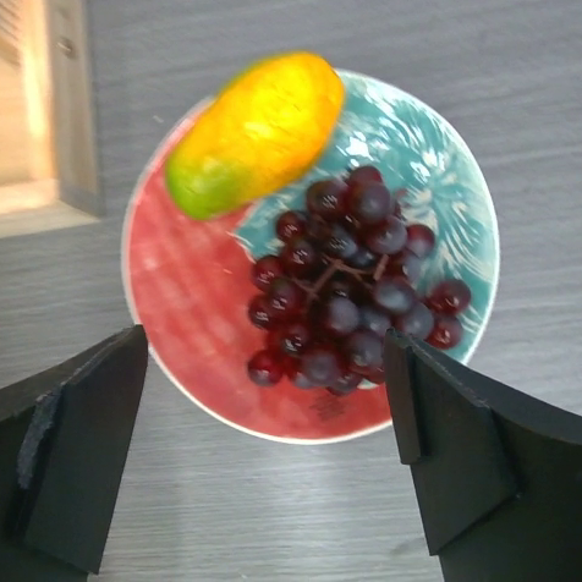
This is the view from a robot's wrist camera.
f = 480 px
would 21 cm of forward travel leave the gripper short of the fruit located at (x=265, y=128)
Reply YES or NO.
NO
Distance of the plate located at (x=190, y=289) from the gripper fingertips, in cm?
Estimated at 15.5 cm.
